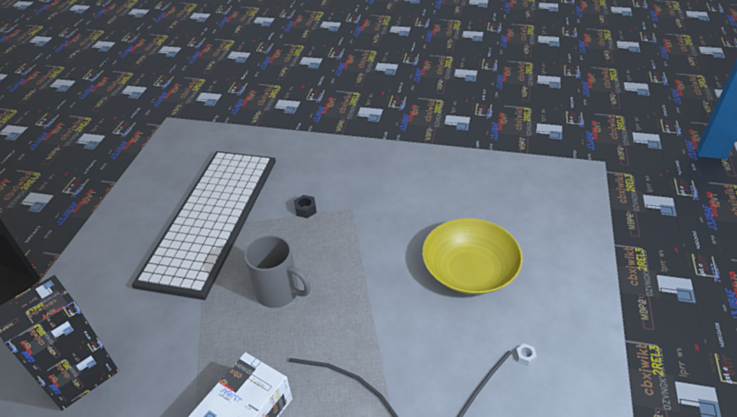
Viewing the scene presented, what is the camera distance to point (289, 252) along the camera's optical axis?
0.902 m

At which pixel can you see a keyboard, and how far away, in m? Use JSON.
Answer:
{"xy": [205, 227], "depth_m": 1.056}

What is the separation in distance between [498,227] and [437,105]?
5.680ft

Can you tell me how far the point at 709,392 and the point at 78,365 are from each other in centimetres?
159.6

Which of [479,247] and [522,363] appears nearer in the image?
[522,363]

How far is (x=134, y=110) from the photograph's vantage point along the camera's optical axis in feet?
8.908

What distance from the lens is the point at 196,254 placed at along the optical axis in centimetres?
101.2

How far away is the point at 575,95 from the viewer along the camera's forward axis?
2671 mm

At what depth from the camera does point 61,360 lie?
78.2 centimetres

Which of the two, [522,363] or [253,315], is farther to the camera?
[253,315]

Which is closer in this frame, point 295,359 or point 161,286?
point 295,359

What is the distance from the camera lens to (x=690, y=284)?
6.189ft

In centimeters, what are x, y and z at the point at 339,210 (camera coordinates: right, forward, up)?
(-5.4, 109.8, -0.4)

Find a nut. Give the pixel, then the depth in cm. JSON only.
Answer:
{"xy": [527, 350], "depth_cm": 86.3}

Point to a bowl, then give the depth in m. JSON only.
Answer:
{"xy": [472, 255], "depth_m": 1.001}

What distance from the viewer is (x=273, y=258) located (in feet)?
3.160

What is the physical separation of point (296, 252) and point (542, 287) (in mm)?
418

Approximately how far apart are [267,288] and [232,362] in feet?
0.394

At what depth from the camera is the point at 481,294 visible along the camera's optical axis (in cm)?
94.8

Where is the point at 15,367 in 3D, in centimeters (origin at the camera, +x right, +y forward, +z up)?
(-53.1, 88.2, -24.0)
